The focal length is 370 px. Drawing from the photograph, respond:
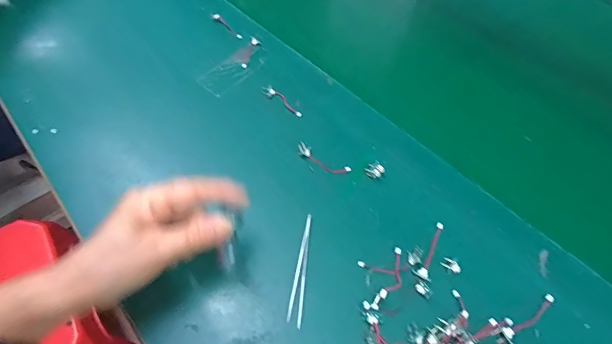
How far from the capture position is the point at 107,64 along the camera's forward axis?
706 millimetres

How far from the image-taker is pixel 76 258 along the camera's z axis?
25.9cm

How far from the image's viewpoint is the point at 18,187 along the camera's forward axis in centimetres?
125.0

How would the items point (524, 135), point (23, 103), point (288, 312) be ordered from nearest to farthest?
1. point (288, 312)
2. point (23, 103)
3. point (524, 135)

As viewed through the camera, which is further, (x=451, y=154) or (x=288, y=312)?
(x=451, y=154)

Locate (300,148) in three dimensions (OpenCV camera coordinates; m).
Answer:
(-0.007, -0.026, 0.413)

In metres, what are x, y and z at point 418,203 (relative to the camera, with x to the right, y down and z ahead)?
(0.115, 0.033, 0.393)

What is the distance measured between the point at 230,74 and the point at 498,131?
75.2cm

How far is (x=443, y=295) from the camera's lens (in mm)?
342

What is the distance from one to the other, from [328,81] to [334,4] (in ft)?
4.235

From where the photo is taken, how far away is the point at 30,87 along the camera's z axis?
2.102 feet

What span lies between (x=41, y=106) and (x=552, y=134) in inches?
44.25

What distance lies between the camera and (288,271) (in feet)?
1.139

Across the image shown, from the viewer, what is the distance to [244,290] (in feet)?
1.114

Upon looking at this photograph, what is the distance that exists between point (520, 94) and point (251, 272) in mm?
854

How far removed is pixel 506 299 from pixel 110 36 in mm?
745

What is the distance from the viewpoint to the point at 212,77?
48.5 centimetres

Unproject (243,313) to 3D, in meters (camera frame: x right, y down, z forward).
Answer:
(-0.055, 0.124, 0.327)

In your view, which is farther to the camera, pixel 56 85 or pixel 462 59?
pixel 462 59

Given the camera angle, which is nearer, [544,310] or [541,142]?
[544,310]

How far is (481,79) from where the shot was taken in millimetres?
982

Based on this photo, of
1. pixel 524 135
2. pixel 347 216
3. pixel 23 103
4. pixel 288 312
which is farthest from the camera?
pixel 524 135

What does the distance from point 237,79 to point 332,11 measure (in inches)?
51.78
